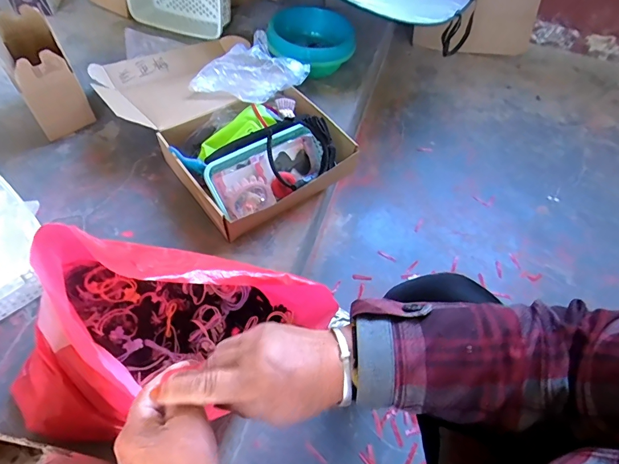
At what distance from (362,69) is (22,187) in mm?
900

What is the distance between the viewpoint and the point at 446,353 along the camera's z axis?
311 millimetres

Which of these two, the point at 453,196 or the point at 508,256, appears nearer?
the point at 508,256

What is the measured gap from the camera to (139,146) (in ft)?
2.962

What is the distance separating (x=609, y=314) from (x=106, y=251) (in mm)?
472

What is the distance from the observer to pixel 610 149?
1.324 m

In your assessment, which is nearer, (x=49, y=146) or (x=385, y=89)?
(x=49, y=146)

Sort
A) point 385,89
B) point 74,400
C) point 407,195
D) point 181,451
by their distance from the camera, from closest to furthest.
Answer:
point 181,451 → point 74,400 → point 407,195 → point 385,89

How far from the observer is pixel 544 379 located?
303 millimetres

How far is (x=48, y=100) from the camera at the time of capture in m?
0.798

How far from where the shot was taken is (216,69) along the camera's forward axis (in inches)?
35.87

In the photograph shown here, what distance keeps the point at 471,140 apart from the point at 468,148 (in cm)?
3.9

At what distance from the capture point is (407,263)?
986mm

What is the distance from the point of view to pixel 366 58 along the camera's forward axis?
114.4 centimetres

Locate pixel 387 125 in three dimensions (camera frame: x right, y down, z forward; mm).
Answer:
(262, -356, 1307)

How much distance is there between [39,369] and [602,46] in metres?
2.148

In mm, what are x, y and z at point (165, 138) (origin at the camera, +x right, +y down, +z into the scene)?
(-295, -191, 800)

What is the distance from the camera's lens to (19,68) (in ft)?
2.437

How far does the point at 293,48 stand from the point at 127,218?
2.018ft

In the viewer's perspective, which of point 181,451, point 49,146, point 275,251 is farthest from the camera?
point 49,146

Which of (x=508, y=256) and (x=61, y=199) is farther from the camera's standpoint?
(x=508, y=256)

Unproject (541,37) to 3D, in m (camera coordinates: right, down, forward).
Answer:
(1.032, -0.867, 1.739)

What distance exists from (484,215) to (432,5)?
627mm
